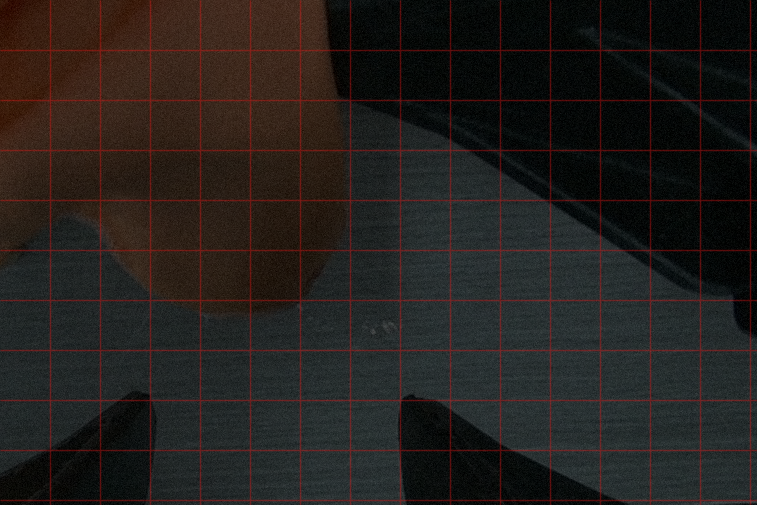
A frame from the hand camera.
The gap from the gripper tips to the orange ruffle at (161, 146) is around 7.7 centimetres.
